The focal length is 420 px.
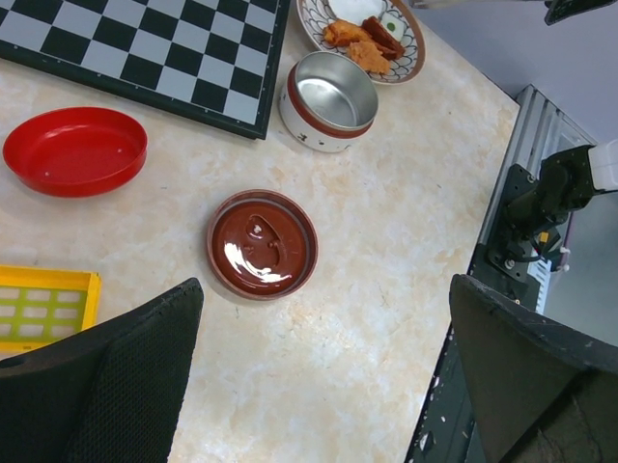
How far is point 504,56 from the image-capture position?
750 mm

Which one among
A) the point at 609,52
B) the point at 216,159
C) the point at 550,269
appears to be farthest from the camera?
the point at 609,52

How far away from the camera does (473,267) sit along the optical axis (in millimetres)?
550

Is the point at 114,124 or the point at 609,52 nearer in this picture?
the point at 114,124

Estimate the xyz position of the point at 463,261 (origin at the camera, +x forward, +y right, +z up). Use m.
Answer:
(0.548, 0.206, -0.041)

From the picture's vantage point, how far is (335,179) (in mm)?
514

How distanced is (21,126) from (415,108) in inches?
19.20

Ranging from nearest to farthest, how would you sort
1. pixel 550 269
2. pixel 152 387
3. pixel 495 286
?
pixel 152 387 < pixel 495 286 < pixel 550 269

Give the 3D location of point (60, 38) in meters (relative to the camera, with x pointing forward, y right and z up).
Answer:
(0.419, -0.245, 0.191)

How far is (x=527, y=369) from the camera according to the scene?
90 millimetres

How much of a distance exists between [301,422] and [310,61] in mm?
402

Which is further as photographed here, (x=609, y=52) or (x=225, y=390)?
(x=609, y=52)

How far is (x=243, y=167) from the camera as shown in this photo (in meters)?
0.471

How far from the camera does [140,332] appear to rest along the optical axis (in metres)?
0.100

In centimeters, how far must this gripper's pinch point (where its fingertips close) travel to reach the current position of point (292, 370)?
29.0

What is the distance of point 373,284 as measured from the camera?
0.483 m

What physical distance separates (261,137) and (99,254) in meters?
0.204

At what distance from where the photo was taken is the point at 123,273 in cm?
38.6

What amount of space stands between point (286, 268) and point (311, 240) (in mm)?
42

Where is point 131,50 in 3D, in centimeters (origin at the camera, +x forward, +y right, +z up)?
(44.4, -18.6, 19.0)

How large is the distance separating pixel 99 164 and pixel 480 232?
0.481 metres

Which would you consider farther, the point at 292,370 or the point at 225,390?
the point at 292,370

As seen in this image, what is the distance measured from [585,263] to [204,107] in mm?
615

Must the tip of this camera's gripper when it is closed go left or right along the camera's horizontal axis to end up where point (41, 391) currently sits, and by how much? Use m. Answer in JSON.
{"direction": "left", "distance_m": 0.048}

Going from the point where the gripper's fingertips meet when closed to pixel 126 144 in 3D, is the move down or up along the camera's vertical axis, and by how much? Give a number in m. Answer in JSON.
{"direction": "up", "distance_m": 0.104}

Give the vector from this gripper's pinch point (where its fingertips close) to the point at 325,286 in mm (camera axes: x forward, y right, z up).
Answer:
(310, 12, -42)

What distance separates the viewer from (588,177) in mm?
482
